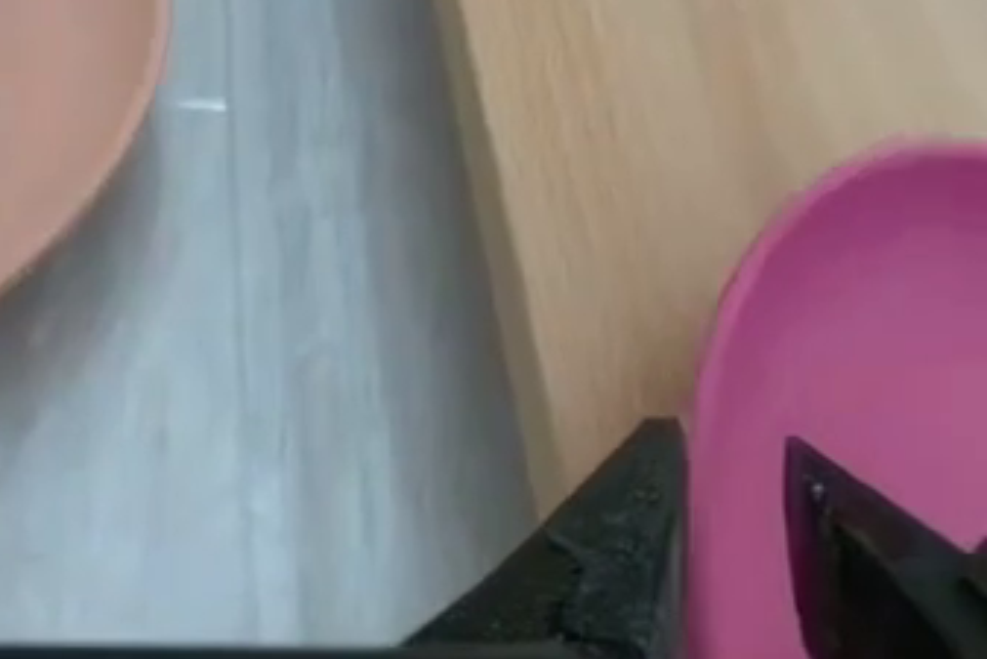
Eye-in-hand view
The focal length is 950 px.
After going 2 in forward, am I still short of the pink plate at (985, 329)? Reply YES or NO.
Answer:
YES
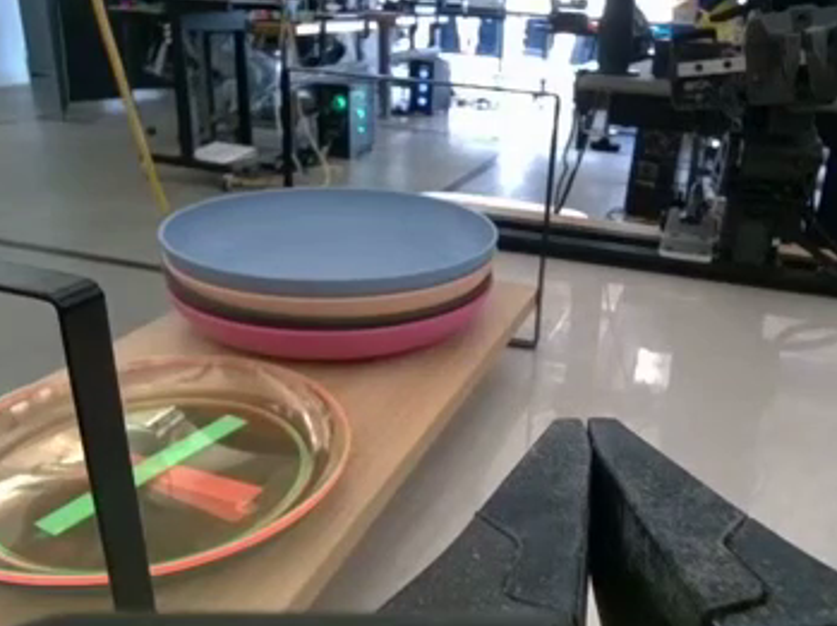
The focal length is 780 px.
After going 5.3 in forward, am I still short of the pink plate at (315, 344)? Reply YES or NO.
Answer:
YES
